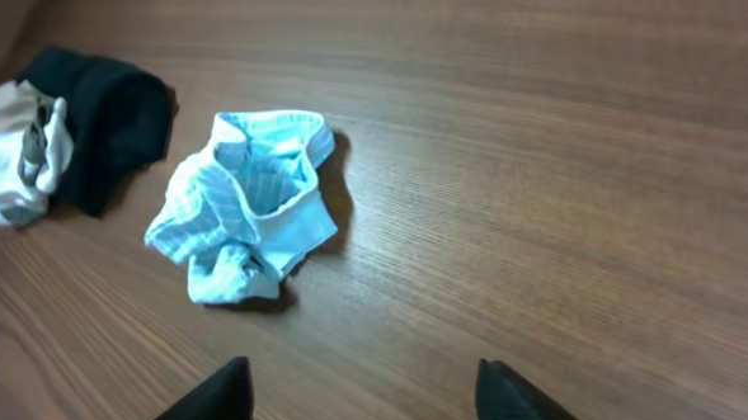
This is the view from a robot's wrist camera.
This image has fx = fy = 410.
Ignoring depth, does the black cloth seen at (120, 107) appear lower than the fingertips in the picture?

No

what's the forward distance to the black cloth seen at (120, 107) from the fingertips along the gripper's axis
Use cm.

35.1 cm

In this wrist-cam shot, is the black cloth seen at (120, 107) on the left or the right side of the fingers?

Left

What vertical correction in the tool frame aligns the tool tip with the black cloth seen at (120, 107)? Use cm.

1.0 cm up

